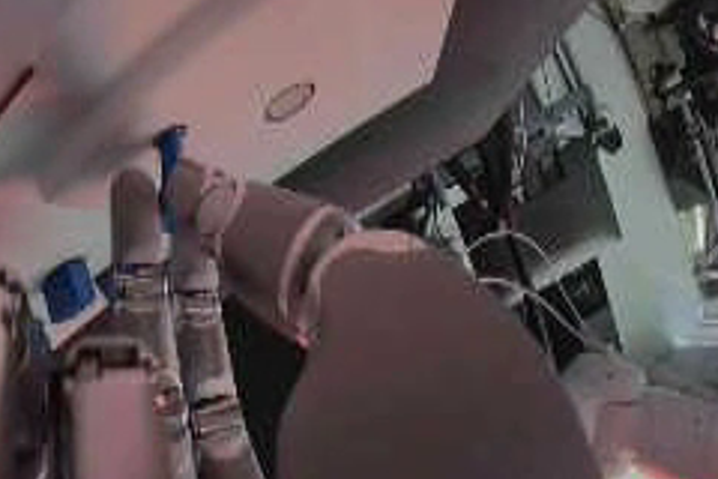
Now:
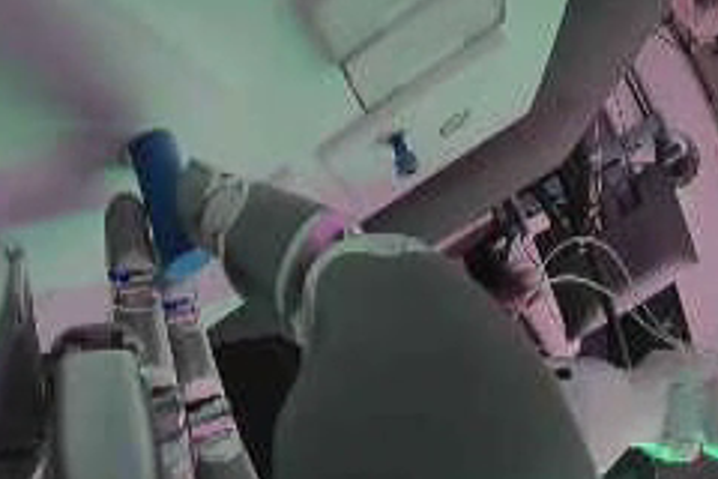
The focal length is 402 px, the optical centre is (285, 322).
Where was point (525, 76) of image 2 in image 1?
[421, 26]
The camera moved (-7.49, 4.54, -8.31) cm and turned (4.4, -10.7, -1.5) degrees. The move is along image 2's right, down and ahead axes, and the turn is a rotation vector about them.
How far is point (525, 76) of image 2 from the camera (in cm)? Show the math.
Same point in image 1: (421, 26)
Lens distortion: too large to triangulate
Estimated depth ≈ 23.1 cm
